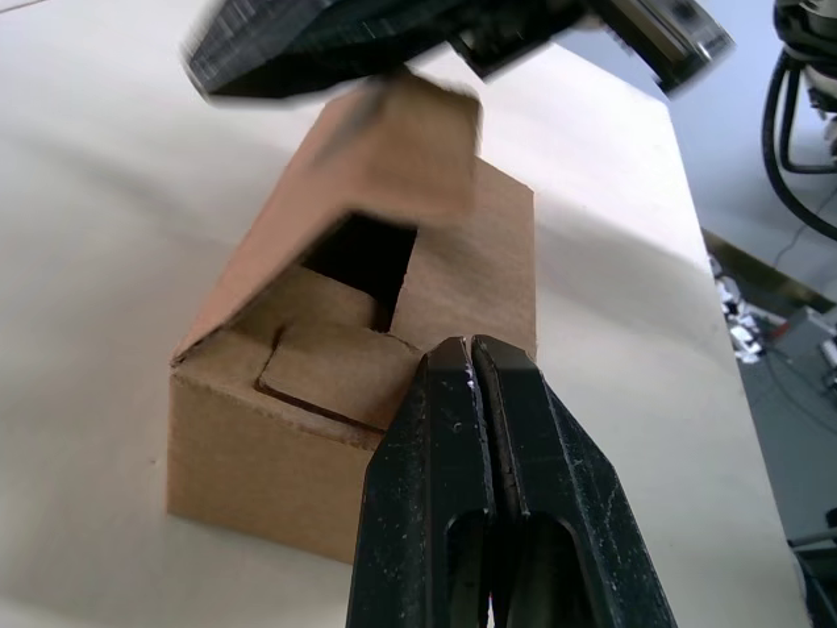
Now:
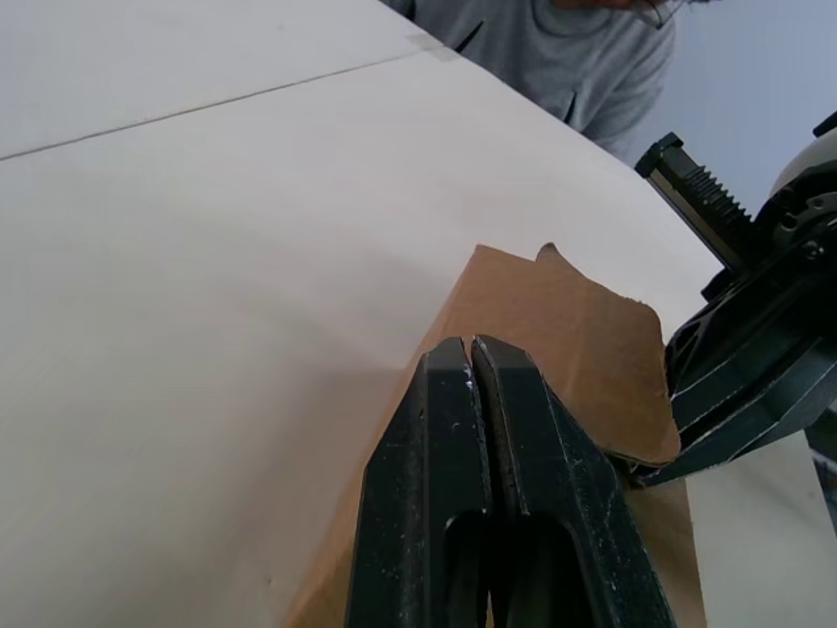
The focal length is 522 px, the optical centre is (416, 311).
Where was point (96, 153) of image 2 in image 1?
out of view
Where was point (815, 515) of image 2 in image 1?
[707, 340]
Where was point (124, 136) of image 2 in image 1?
out of view
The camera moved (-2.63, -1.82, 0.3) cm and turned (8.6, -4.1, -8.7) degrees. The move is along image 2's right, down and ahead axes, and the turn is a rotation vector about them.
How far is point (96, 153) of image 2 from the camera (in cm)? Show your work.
Same point in image 1: out of view, so can't triangulate
Depth ≈ 20.3 cm
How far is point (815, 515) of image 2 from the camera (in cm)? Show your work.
Same point in image 1: (707, 340)
Lens distortion: too large to triangulate
Depth ≈ 22.3 cm
